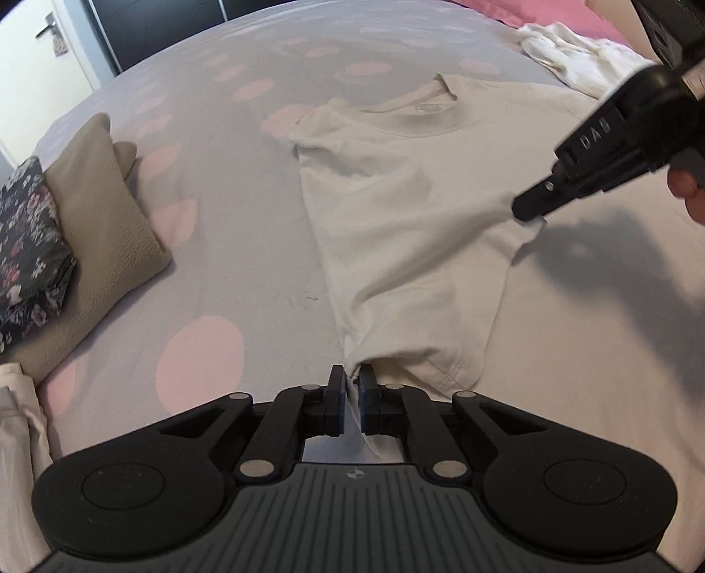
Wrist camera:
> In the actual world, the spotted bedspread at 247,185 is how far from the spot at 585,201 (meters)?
Somewhere around 0.307 m.
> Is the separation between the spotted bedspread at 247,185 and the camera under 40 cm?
Yep.
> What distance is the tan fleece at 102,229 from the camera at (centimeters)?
I'd estimate 19.9 cm.
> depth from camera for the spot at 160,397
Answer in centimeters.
The camera is 18.0 cm from the spot at 160,397.
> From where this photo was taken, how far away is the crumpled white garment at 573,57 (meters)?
It's about 0.384 m away.
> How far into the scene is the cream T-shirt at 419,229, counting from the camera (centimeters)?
18.7 cm.
